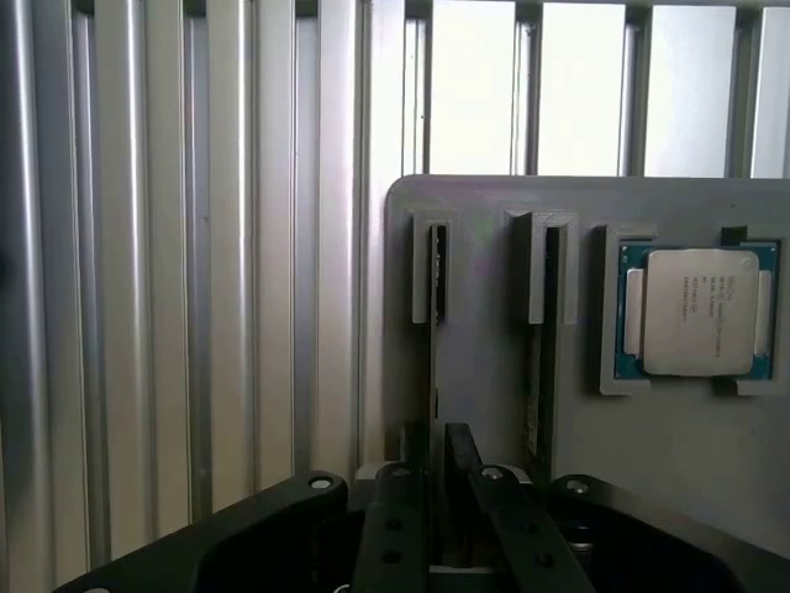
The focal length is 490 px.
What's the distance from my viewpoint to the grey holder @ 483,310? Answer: 17.4 cm
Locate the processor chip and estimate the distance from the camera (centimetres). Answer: 696,310, 15.9 cm
